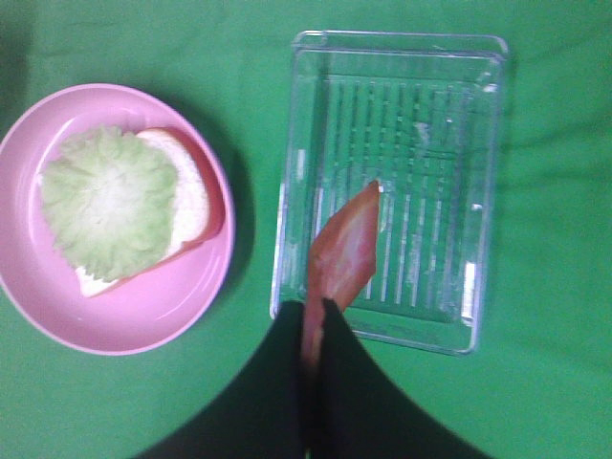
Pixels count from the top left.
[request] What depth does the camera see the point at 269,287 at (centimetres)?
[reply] 36.6
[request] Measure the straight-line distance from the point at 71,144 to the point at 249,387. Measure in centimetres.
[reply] 33.9
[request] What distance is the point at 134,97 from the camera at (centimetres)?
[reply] 35.2
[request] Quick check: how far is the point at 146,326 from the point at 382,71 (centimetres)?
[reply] 26.1
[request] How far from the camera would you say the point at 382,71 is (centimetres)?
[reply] 34.1
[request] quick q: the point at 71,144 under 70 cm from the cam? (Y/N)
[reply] Y.
